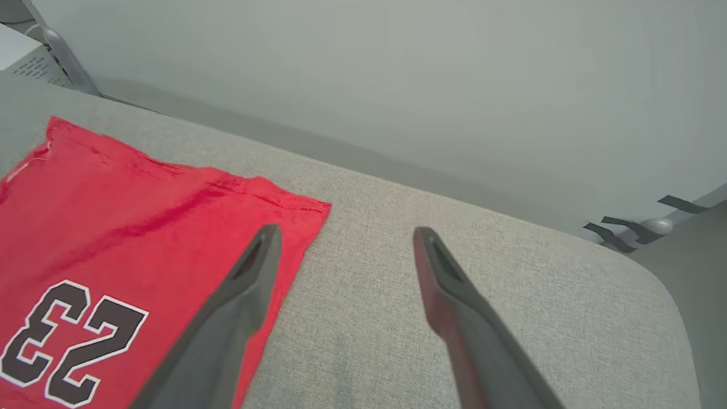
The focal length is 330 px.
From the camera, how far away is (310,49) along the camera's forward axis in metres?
0.476

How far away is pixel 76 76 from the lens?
0.699 m

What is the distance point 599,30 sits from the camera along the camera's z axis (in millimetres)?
357

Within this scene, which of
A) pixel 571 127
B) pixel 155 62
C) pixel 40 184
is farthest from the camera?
pixel 155 62

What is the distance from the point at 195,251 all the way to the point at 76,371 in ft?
0.409

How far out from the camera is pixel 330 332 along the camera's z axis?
0.279 m

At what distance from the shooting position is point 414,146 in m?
0.587

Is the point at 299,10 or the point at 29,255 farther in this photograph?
the point at 299,10

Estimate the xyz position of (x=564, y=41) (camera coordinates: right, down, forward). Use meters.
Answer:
(0.219, -0.179, 0.376)

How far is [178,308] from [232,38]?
41.8 cm

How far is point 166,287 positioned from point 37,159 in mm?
221

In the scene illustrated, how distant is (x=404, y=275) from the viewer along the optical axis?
320 millimetres

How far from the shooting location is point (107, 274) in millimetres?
270

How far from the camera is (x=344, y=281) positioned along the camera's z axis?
30.6 cm

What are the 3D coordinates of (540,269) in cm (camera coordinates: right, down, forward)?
(18.0, 6.7, 35.5)

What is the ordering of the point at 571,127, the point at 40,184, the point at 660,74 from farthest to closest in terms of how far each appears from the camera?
the point at 571,127 → the point at 660,74 → the point at 40,184

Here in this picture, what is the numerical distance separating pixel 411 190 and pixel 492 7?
0.216 metres

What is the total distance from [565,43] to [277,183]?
35.2cm

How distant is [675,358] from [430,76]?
410 mm

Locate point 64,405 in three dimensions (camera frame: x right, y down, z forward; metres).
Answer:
(-0.221, 0.150, 0.219)

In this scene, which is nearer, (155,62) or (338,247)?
(338,247)

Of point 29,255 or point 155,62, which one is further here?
point 155,62

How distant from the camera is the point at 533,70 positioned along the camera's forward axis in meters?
0.414
